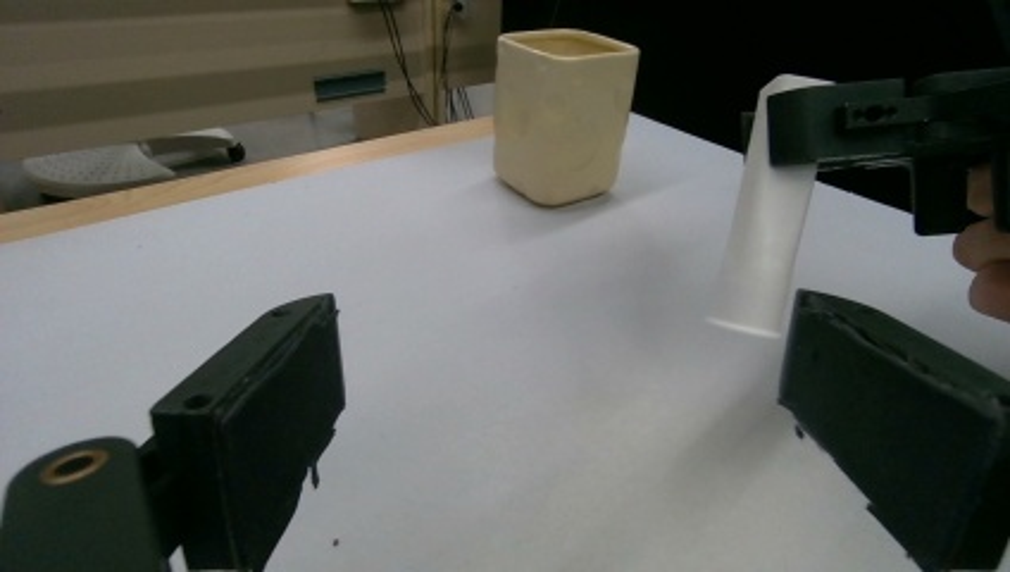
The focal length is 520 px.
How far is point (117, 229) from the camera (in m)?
0.337
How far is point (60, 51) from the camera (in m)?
1.049
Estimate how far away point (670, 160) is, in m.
0.487
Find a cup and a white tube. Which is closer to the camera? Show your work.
Cup: pixel (565, 70), depth ≈ 32.7 cm
White tube: pixel (777, 187), depth ≈ 17.3 cm
Depths: 17.3 < 32.7
Closer: white tube
